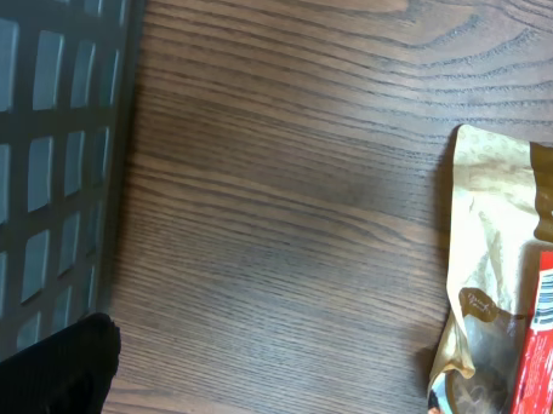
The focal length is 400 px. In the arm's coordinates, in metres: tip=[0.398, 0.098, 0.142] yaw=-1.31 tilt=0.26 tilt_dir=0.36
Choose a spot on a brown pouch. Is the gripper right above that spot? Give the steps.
Brown pouch: at (545, 197)
Going straight down, the gripper lands at: (336, 204)
Gap right in the picture ≈ 0.113 m
Gap up in the picture ≈ 0.010 m
Picture right, in the arm's axes = (cos(yaw), sin(yaw)) = (cos(-1.31), sin(-1.31)) = (0.258, -0.966)
Picture up, in the arm's axes = (-sin(yaw), cos(yaw)) = (0.966, 0.258)
Move = gap right * picture right + gap up * picture up = 0.113 * (0.258, -0.966) + 0.010 * (0.966, 0.258) = (0.039, -0.107) m
Goal = tip + move = (0.398, 0.098) + (0.039, -0.107) = (0.437, -0.009) m
Distance to move = sqrt(0.039^2 + (-0.107)^2) = 0.114 m
Lined up (within 0.02 m)? 0.114 >= 0.02, so no
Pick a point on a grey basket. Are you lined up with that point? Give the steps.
Grey basket: at (41, 33)
Going straight down, the gripper lands at: (336, 204)
Gap right in the picture ≈ -0.106 m
Gap up in the picture ≈ 0.081 m
Picture right, in the arm's axes = (cos(yaw), sin(yaw)) = (cos(-1.31), sin(-1.31)) = (0.258, -0.966)
Picture up, in the arm's axes = (-sin(yaw), cos(yaw)) = (0.966, 0.258)
Move = gap right * picture right + gap up * picture up = -0.106 * (0.258, -0.966) + 0.081 * (0.966, 0.258) = (0.051, 0.123) m
Goal = tip + move = (0.398, 0.098) + (0.051, 0.123) = (0.449, 0.221) m
Distance to move = sqrt(0.051^2 + 0.123^2) = 0.133 m
Lined up (within 0.02 m)? 0.133 >= 0.02, so no
